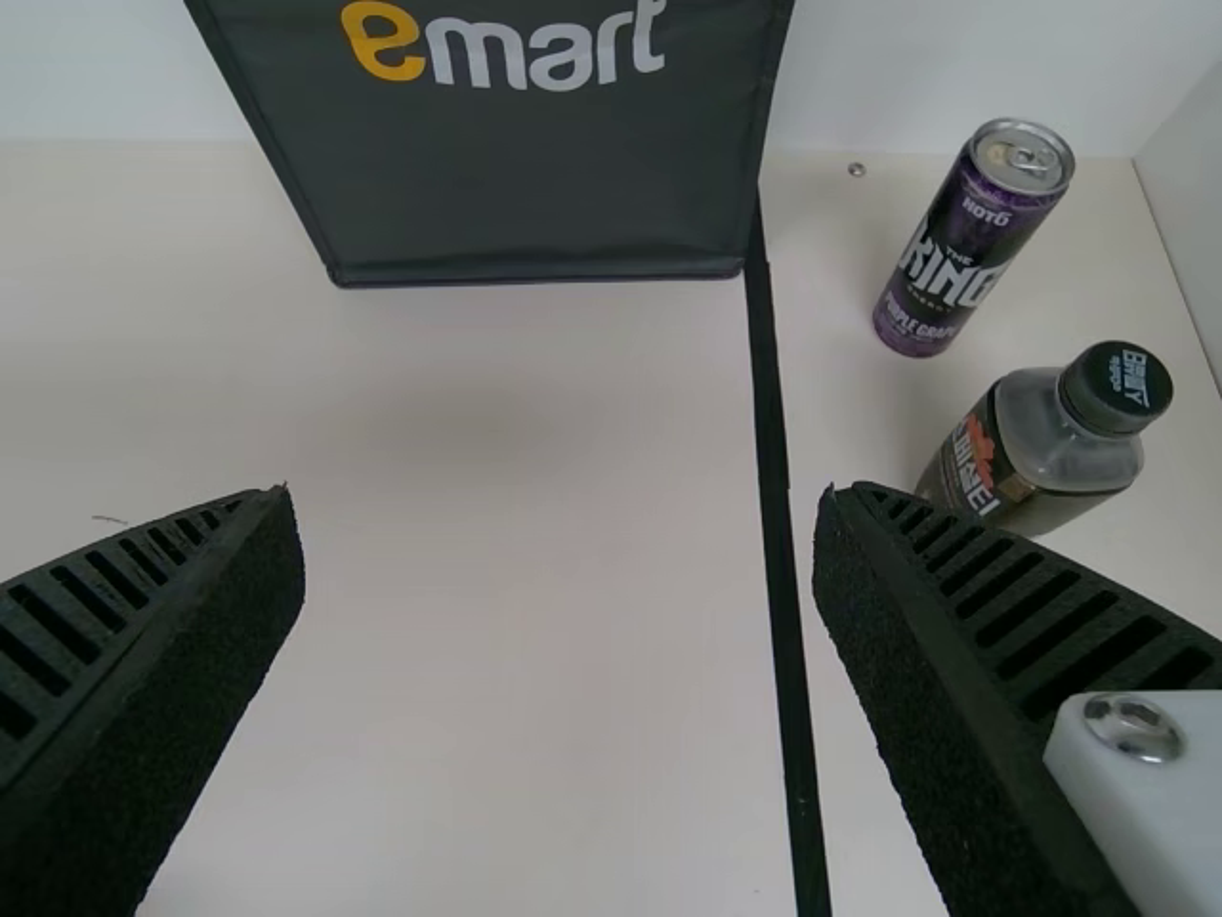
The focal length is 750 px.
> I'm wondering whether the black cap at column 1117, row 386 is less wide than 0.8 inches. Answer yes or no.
No
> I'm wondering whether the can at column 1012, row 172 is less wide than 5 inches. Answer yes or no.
Yes
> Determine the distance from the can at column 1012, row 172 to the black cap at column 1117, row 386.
Approximately 13.7 centimetres
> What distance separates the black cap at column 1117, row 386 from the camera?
Approximately 31.4 centimetres
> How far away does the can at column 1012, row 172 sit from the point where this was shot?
Approximately 38.5 centimetres
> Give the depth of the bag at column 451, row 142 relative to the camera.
Approximately 40.3 centimetres
